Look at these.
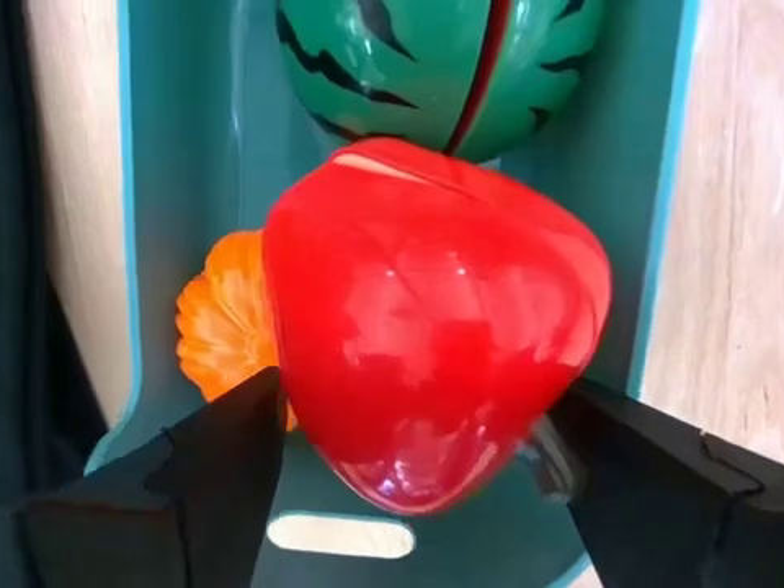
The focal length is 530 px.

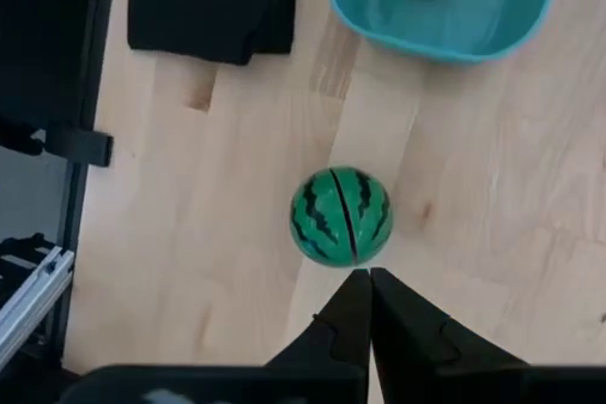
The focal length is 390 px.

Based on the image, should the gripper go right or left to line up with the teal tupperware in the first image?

left

